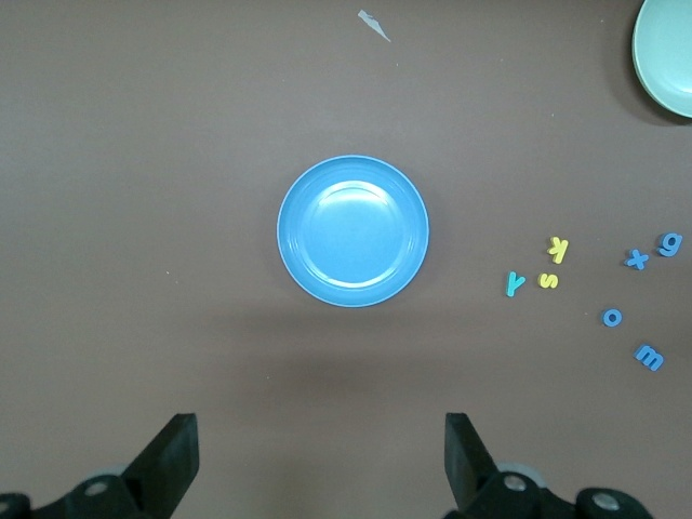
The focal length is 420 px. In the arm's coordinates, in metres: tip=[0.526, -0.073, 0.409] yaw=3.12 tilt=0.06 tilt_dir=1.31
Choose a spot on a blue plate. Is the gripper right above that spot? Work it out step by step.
Blue plate: at (351, 227)
Going straight down, the gripper lands at: (346, 265)
Error right in the image ~ 0.009 m
Error up in the image ~ 0.051 m
Image right, in the arm's axes = (cos(yaw), sin(yaw)) = (cos(3.12), sin(3.12)) = (-1.000, 0.022)
Image up, in the arm's axes = (-sin(yaw), cos(yaw)) = (-0.022, -1.000)
Move = error right * image right + error up * image up = 0.009 * (-1.000, 0.022) + 0.051 * (-0.022, -1.000) = (-0.010, -0.051) m
New position = tip + move = (0.526, -0.073) + (-0.010, -0.051) = (0.516, -0.124) m
Length of the move = sqrt((-0.010)**2 + (-0.051)**2) = 0.052 m
Lined up (within 0.02 m)? 0.052 >= 0.02, so no
